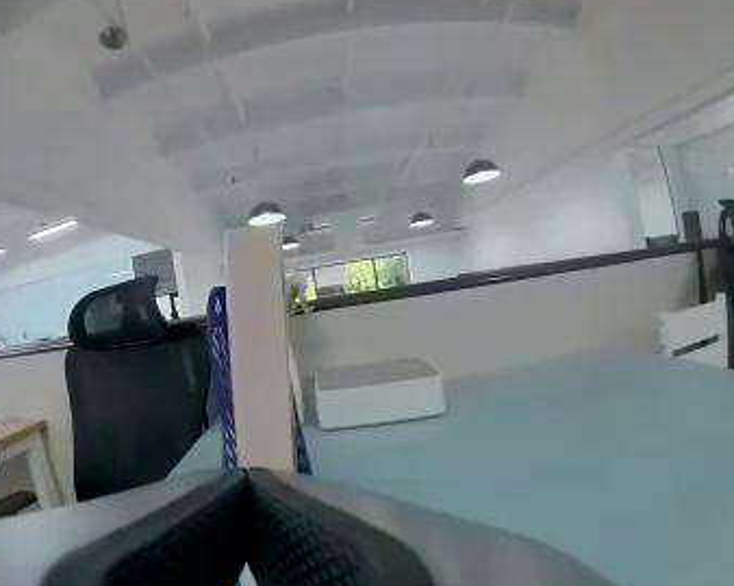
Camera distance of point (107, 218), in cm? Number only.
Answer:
281.4
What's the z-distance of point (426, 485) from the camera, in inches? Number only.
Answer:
16.6
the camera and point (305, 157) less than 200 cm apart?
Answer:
No
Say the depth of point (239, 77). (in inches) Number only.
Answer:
119.4
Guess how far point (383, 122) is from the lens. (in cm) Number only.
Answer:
441.8
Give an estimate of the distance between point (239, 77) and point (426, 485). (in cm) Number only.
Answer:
393.9
